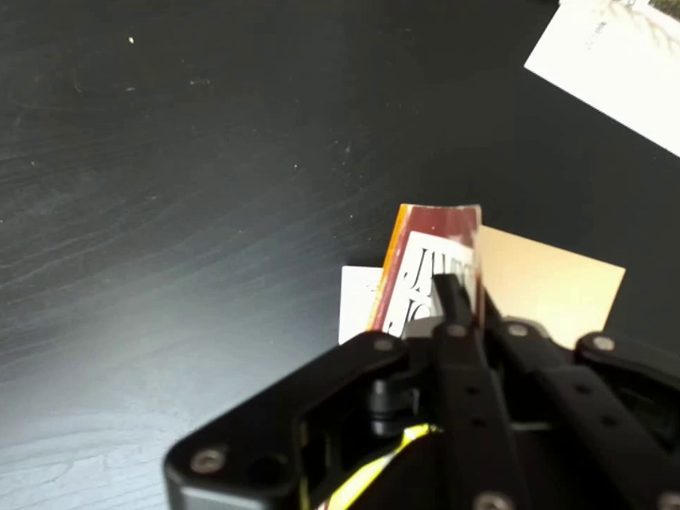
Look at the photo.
(1) Which is the more distant of pixel x=264, y=267 and pixel x=458, y=465? Tell me briefly.
Solution: Looking at pixel x=264, y=267 and pixel x=458, y=465, the one further back is pixel x=264, y=267.
(2) Which is nearer to the camera, would you say: pixel x=306, y=25 or pixel x=393, y=345? Tell me briefly.
Solution: Of pixel x=306, y=25 and pixel x=393, y=345, the camera is closer to pixel x=393, y=345.
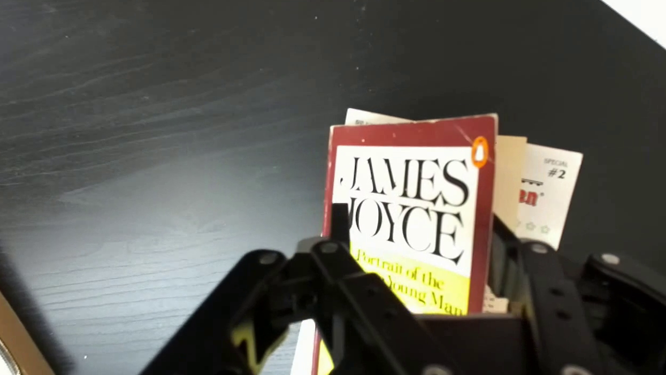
(3) Which is the more distant of pixel x=531, y=31 and pixel x=576, y=318? Tell me briefly.
Solution: Looking at pixel x=531, y=31 and pixel x=576, y=318, the one further back is pixel x=531, y=31.
(4) Which is nearer to the camera, would you say: pixel x=110, y=296 or pixel x=564, y=344? Tell me briefly.
Solution: Of pixel x=110, y=296 and pixel x=564, y=344, the camera is closer to pixel x=564, y=344.
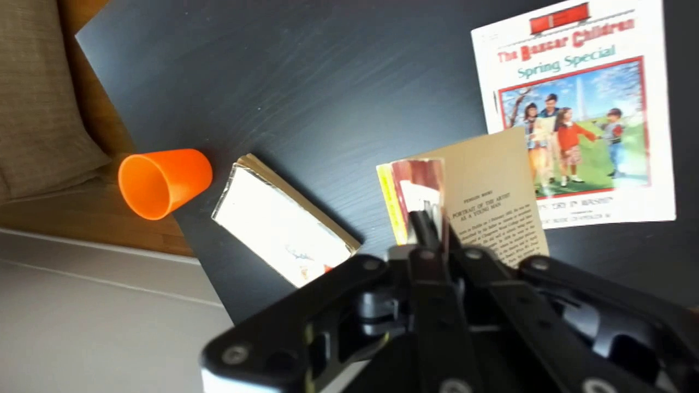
(5) Which is the more distant of pixel x=24, y=209 and pixel x=653, y=206? Tell me briefly.
Solution: Looking at pixel x=24, y=209 and pixel x=653, y=206, the one further back is pixel x=24, y=209.
(6) Which is nearer to the camera, would you say: pixel x=443, y=115 or pixel x=444, y=326? Tell me briefly.
Solution: Of pixel x=443, y=115 and pixel x=444, y=326, the camera is closer to pixel x=444, y=326.
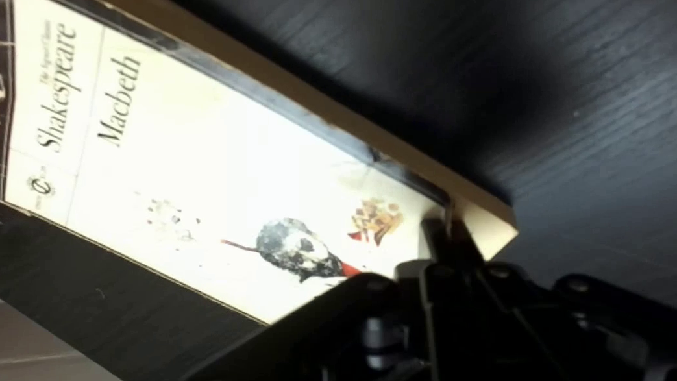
(7) Which is the more distant of pixel x=565, y=265 and pixel x=636, y=136? Tell me briefly.
Solution: Looking at pixel x=565, y=265 and pixel x=636, y=136, the one further back is pixel x=565, y=265.
(8) Which is nearer to the camera, would you say: pixel x=407, y=350 or pixel x=544, y=199? Tell me briefly.
Solution: Of pixel x=407, y=350 and pixel x=544, y=199, the camera is closer to pixel x=407, y=350.
